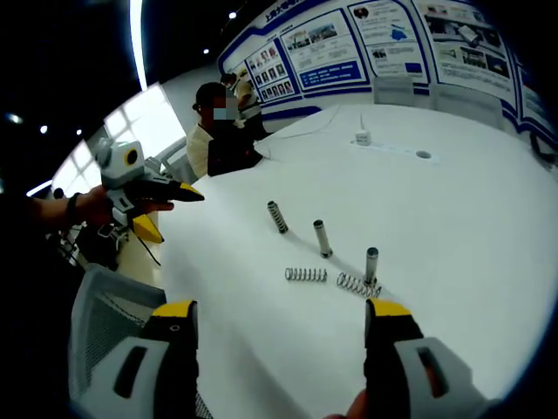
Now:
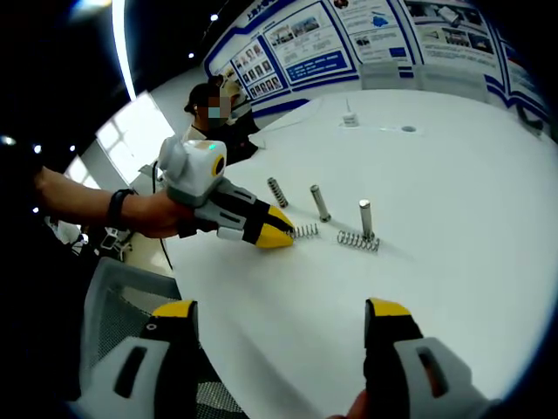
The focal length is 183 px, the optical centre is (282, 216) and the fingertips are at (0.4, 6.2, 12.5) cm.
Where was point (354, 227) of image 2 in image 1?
[355, 267]
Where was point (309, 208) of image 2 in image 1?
[309, 238]
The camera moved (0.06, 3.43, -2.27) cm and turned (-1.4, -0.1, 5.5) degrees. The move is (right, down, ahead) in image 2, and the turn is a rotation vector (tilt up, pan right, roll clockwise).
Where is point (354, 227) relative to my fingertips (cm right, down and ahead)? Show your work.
In image 1: (355, 267)
Lens distortion: too large to triangulate
Depth by eye ~ 22.6 cm
Right of the camera ~ 9.4 cm
Down from the camera ~ 1.5 cm
From the fingertips = (right, down, depth) - fingertips = (9.4, 1.5, 22.6) - (0.4, 6.2, 12.5) = (9.0, -4.7, 10.1) cm
Would closing now pinch that exact spot? no
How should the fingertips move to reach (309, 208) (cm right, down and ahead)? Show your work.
In image 1: (309, 238)
Lens distortion: small
With the camera's turn undone = (309, 238) rotated by (1.4, 0.1, -5.5) degrees = (311, 231)
Shift in y = 231 - 208 = 23 px
Pixels from centre = 231 - 216 = 15 px
Depth = (focal length * move down - pixels from centre * move ahead) / shift = (183 * 3.43 - 15 * (-2.27)) / 23 = (627.69 - (-34.05)) / 23 = 661.74 / 23 = 28.8 cm
Right of the camera = (x - centre x) * depth / focal length = (309 - 282) * 28.8 / 183 = 4.2 cm
Down from the camera = (y - centre y) * depth / focal length = (208 - 216) * 28.8 / 183 = -1.3 cm
From the fingertips = (right, down, depth) - fingertips = (4.2, -1.3, 28.8) - (0.4, 6.2, 12.5) = (3.8, -7.5, 16.3) cm
Would closing now pinch that exact spot? no
